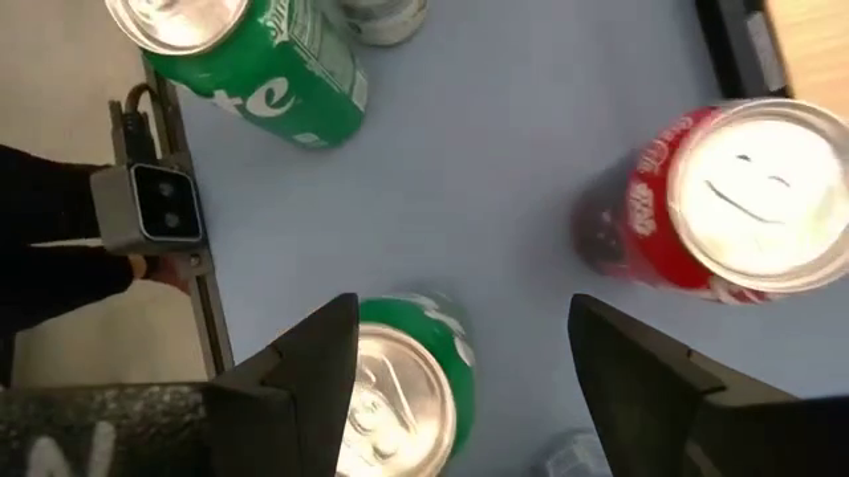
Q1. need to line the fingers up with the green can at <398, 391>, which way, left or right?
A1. left

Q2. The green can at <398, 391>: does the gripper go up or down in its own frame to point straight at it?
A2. down

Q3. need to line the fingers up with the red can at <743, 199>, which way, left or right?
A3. right

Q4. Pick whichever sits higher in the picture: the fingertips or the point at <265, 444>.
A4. the fingertips

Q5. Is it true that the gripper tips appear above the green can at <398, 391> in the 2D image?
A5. yes

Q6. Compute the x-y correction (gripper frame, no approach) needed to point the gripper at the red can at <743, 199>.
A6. right 7.3 cm, then up 2.6 cm

